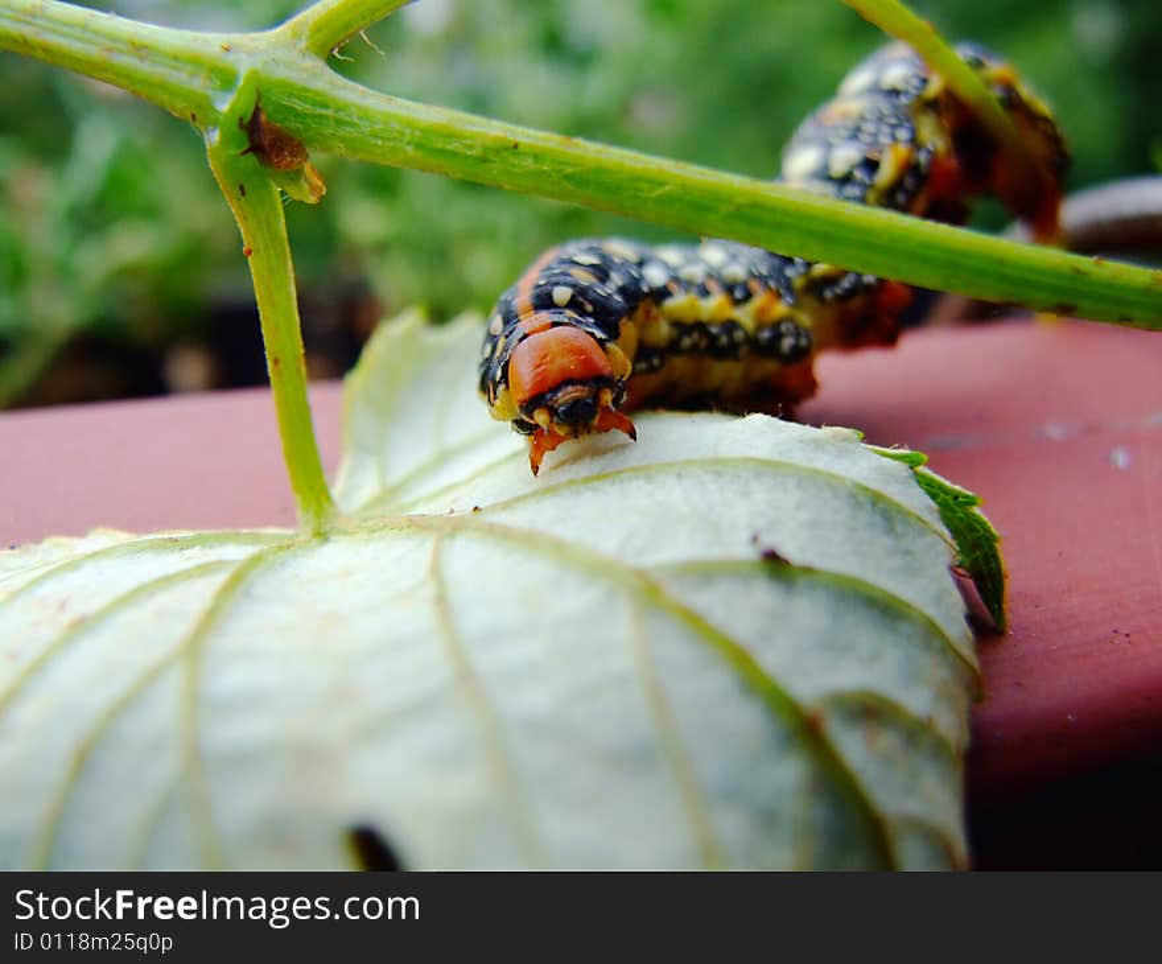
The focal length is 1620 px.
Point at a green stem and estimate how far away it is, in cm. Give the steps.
Pixel: (271, 301)
Edge pixels: (243, 83), (318, 527)
Span in the image = sqrt((318 - 243)^2 + (527 - 83)^2) = 450 px
Actual span ≈ 2.8 cm
Depth = focal length * actual span / span in the image = 1620 * 2.8 / 450 = 10.1 cm
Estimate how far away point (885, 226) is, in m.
0.096
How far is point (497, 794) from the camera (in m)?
0.080
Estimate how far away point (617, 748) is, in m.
0.081
